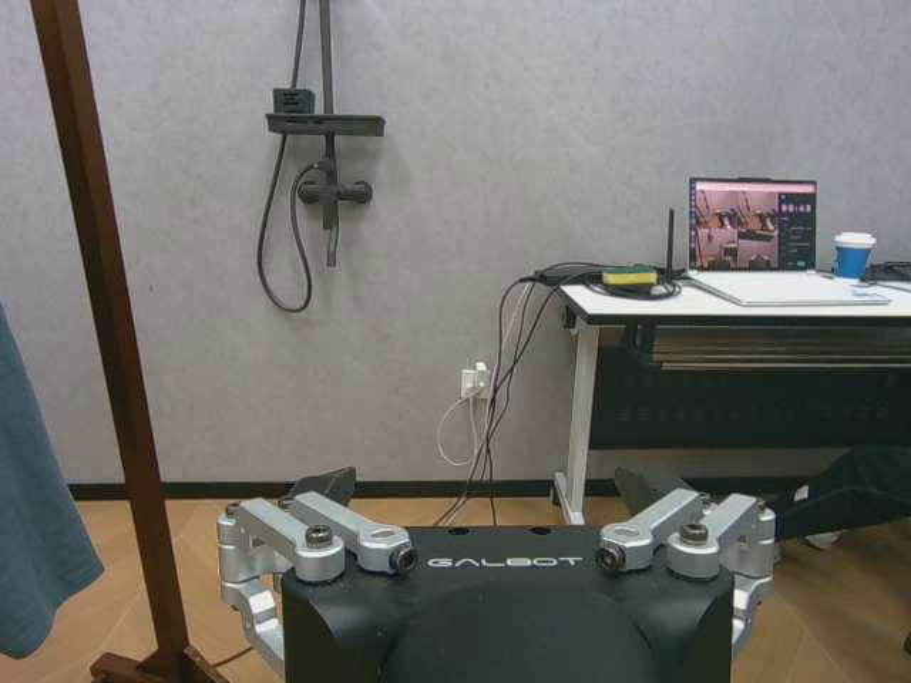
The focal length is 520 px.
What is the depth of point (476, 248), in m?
1.39
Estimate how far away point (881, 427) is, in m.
1.40
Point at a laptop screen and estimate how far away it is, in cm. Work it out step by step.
Position in the image: (752, 224)
Opposite edges: (753, 179), (753, 271)
Apparent span = 271 - 179 = 92 px
Physical span ≈ 21.9 cm
Distance = focal length × physical span / apparent span = 520 × 21.9 / 92 = 123.8 cm
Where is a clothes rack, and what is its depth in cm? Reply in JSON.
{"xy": [107, 342], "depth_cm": 75.4}
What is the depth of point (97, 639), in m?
1.09
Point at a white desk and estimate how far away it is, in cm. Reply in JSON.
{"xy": [648, 306], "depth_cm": 103.9}
